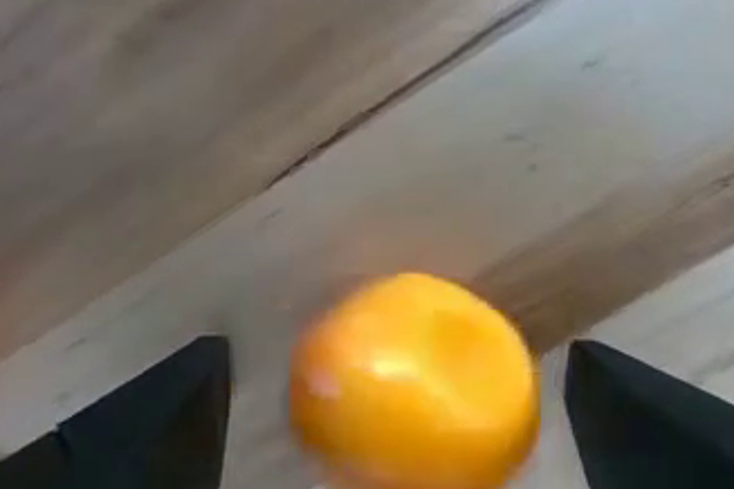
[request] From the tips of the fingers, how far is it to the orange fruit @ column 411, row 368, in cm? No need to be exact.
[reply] 2
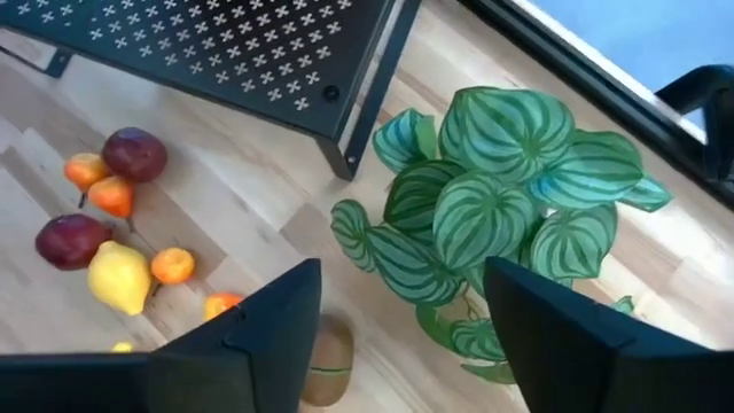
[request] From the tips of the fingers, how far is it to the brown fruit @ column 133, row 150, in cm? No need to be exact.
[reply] 29
